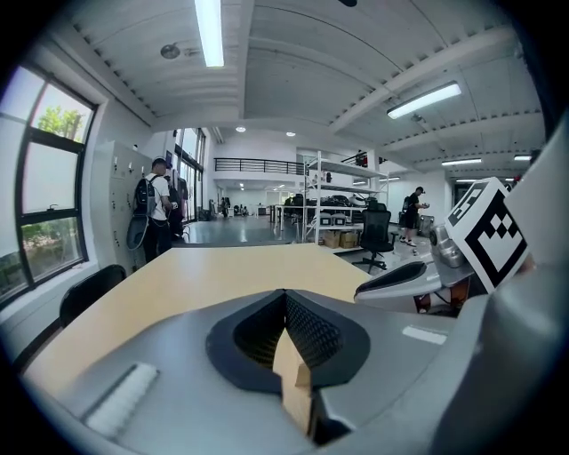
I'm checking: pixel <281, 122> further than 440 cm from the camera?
No.
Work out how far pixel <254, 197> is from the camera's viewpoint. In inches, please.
203.0 in.
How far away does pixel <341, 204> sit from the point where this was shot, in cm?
245.1 cm.
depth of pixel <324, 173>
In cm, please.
223.5 cm.
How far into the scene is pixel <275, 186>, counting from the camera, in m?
5.023 m.
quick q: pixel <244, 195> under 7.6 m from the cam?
Yes.
